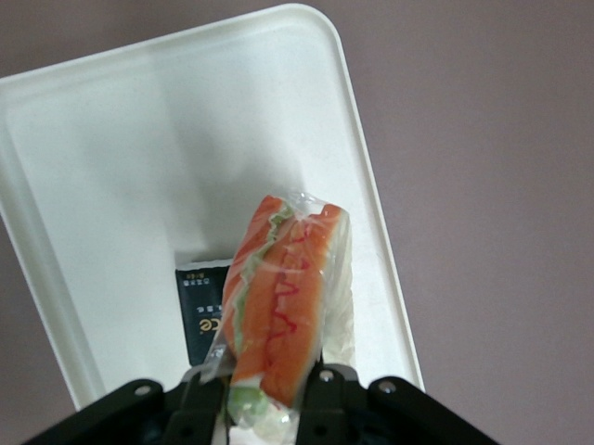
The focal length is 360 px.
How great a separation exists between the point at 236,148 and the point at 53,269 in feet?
0.55

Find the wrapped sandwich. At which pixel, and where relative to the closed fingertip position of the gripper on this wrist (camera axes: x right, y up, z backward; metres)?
(278, 306), offset (0.001, 0.020, 0.014)

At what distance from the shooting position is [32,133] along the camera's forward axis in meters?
0.26

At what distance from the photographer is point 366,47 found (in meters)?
0.27

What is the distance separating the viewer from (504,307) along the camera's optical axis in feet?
0.98

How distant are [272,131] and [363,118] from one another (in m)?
0.07

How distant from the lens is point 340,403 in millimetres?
94

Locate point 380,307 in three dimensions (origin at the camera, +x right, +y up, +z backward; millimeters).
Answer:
(65, -68, -289)

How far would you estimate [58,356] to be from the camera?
0.906 feet

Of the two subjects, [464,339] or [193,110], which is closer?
[193,110]

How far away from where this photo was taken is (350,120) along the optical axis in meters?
0.27

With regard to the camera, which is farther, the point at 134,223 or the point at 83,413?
the point at 134,223

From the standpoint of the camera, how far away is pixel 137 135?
0.26 metres

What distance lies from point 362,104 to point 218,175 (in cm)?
12.2

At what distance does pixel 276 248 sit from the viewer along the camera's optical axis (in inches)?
6.54

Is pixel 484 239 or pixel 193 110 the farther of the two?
pixel 484 239

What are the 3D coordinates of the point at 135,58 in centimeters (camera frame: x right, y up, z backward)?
(-12.0, 11.9, -25.7)

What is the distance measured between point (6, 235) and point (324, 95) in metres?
0.26
